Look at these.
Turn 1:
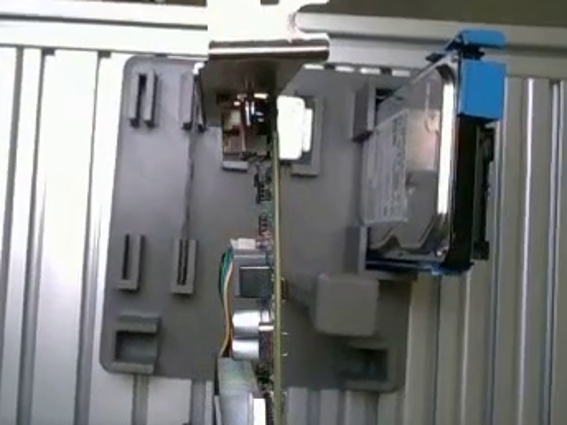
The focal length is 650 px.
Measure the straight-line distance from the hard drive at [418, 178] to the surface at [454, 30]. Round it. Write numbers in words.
eighteen centimetres
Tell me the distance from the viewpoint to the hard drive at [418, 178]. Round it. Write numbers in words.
thirty-four centimetres
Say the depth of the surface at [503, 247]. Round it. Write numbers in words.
forty-eight centimetres
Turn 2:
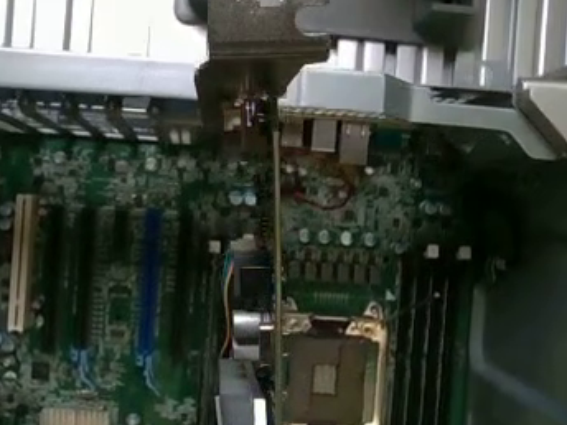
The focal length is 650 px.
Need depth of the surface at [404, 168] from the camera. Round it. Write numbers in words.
forty-three centimetres
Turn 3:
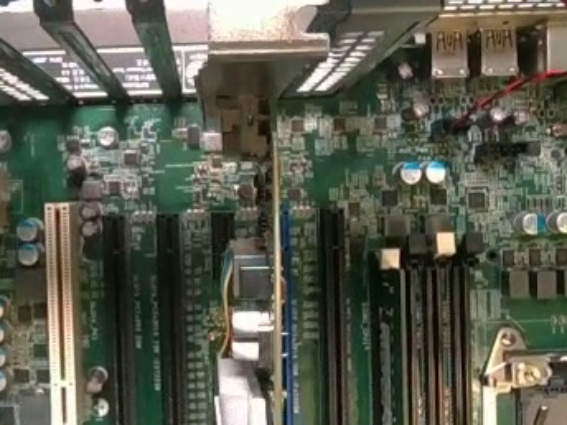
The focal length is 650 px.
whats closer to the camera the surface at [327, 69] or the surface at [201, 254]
the surface at [327, 69]
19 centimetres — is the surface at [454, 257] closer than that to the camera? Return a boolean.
false
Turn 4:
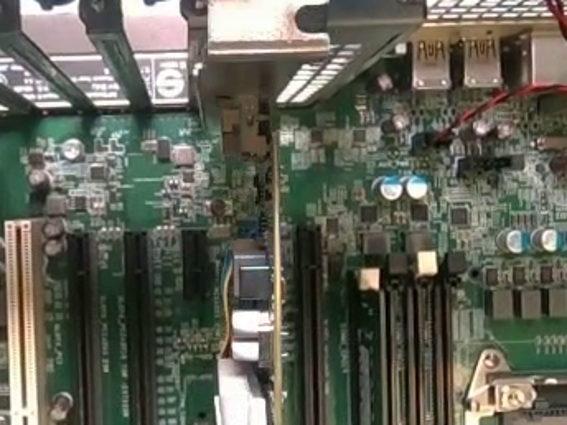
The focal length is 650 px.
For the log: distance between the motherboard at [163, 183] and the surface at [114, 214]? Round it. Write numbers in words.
two centimetres
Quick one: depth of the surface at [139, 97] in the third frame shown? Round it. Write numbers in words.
twenty-four centimetres
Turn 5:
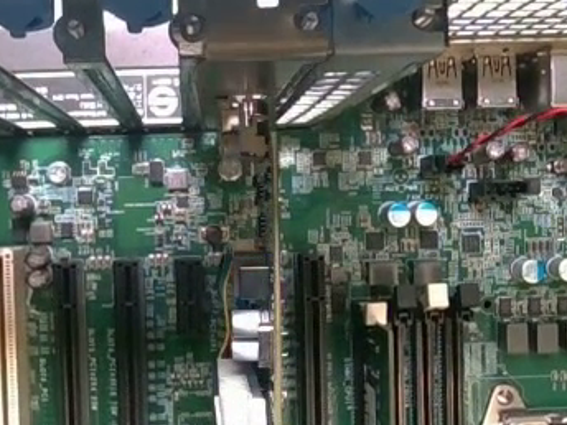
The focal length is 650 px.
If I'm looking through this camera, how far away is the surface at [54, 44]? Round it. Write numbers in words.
twelve centimetres
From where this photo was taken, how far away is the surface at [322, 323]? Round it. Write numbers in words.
twenty-two centimetres
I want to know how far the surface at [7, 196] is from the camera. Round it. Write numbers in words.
twenty-one centimetres
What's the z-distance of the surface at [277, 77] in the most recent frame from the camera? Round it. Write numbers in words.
fourteen centimetres
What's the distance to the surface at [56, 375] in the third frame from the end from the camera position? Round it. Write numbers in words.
twenty-three centimetres
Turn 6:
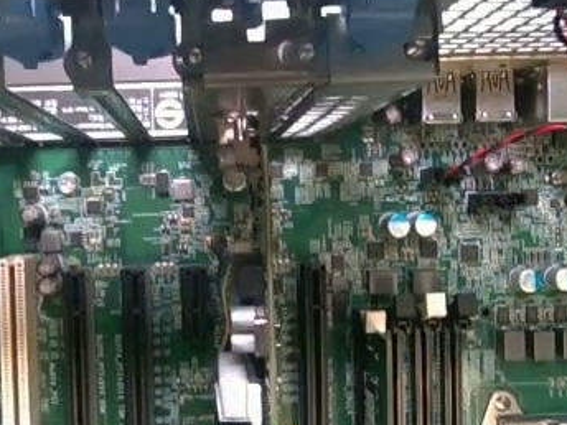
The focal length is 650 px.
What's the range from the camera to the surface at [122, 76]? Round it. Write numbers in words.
twelve centimetres
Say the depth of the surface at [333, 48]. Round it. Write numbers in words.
twelve centimetres
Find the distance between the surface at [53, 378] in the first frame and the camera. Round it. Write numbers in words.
forty-three centimetres
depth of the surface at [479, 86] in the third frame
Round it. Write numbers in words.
twenty-six centimetres
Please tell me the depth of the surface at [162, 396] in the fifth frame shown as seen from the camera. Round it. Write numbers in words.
twenty-two centimetres
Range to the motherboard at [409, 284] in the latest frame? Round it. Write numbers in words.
twenty-four centimetres
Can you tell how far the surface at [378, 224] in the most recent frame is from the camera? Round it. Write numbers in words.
twenty-four centimetres
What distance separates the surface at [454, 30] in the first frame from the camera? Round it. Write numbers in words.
forty-eight centimetres
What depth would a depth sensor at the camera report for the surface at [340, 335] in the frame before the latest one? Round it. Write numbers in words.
twenty-three centimetres
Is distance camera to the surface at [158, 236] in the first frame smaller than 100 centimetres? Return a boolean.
true
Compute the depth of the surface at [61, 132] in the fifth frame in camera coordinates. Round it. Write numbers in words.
twenty-one centimetres
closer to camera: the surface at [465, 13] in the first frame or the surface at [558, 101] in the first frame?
the surface at [558, 101] in the first frame
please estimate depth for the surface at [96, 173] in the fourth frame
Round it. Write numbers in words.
twenty-three centimetres
